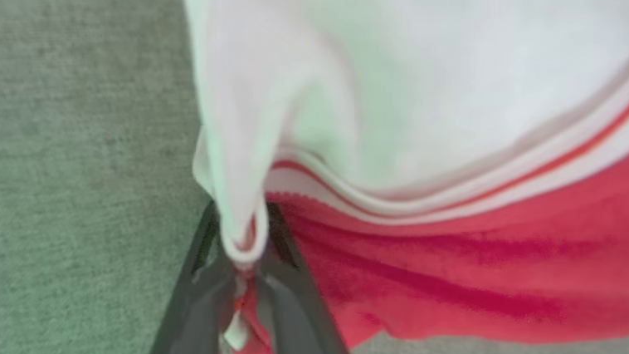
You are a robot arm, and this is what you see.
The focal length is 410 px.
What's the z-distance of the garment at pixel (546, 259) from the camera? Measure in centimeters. 9.5
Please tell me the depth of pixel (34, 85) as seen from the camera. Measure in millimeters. 64
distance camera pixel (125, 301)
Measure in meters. 0.082
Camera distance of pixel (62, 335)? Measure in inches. 3.2
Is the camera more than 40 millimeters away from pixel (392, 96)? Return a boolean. True
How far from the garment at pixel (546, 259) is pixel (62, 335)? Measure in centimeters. 10.4
